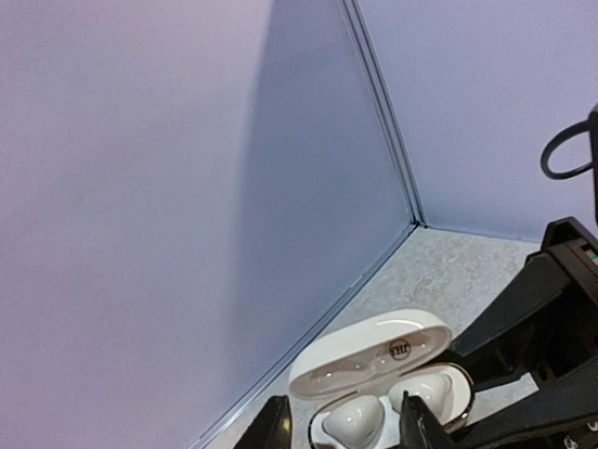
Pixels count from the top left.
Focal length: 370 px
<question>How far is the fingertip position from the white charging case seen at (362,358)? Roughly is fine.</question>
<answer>0.02 m.</answer>
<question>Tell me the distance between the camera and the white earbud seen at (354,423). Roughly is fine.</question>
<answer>0.09 m.</answer>
